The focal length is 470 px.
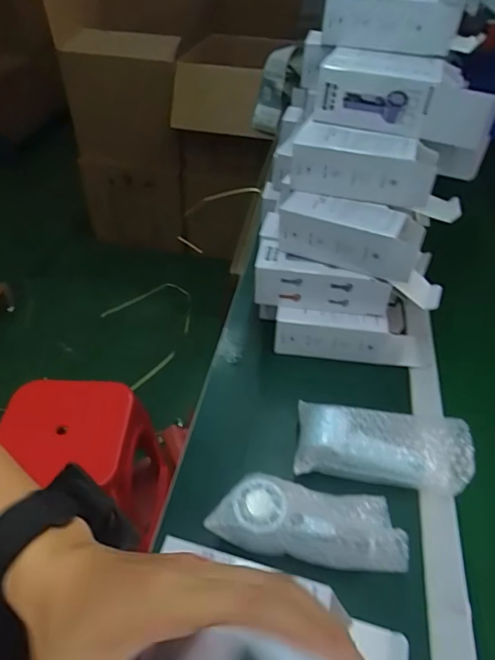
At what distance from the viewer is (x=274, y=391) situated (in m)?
0.780

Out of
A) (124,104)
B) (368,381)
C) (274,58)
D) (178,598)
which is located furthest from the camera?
(124,104)

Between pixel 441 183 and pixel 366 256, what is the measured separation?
0.567 feet

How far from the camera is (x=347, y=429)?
56.4 centimetres

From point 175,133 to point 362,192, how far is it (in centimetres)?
130.0

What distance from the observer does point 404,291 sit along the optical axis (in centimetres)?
63.2

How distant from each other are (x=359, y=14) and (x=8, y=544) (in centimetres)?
78.1

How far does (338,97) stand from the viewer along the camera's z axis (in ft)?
2.184

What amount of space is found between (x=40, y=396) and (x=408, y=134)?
906 mm

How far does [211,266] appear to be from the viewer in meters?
2.258

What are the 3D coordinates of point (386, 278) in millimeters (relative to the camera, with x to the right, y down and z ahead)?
(188, -69, 637)

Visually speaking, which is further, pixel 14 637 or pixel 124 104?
pixel 124 104

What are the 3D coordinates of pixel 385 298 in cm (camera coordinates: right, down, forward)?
(19.4, -4.4, 66.1)

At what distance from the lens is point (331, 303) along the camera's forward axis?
0.689 meters

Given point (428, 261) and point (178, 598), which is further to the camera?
point (428, 261)

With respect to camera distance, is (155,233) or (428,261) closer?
(428,261)

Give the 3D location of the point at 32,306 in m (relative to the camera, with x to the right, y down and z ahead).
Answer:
(-0.856, -0.093, 1.868)

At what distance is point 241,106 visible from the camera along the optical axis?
61.03 inches

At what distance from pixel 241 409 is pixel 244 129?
3.785 ft

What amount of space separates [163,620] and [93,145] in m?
1.950

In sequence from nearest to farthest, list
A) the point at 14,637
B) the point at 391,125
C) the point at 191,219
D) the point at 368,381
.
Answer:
1. the point at 14,637
2. the point at 391,125
3. the point at 368,381
4. the point at 191,219

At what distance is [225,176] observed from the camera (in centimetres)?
183.3

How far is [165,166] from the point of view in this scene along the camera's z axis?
189.6 centimetres
